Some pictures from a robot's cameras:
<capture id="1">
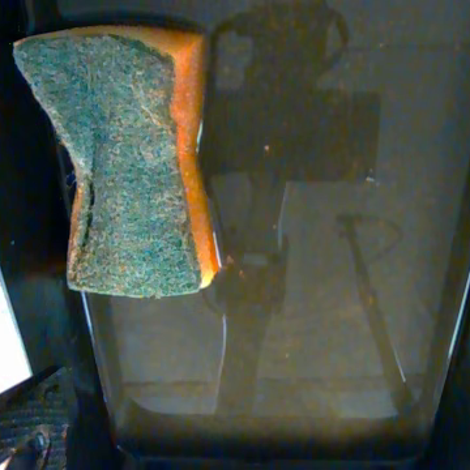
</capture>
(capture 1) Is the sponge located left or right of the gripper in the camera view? left
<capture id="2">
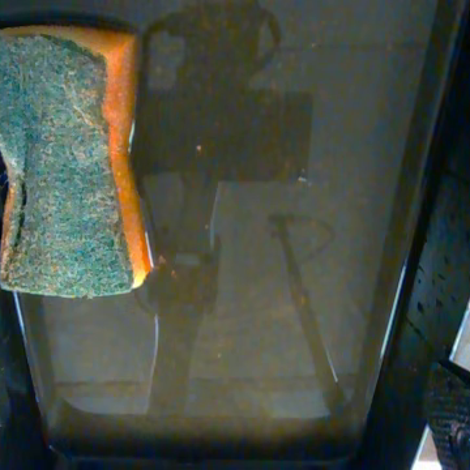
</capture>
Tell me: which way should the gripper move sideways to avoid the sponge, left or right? right
